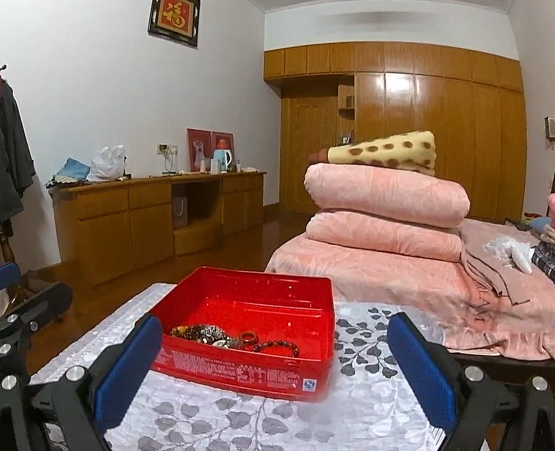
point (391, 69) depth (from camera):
2.84 metres.
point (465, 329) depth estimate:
0.66 metres.
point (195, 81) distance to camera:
2.50 metres.
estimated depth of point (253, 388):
0.28 metres.
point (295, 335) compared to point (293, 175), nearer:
Point (295, 335).
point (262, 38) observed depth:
3.41 metres.
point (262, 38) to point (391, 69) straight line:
1.90 metres.
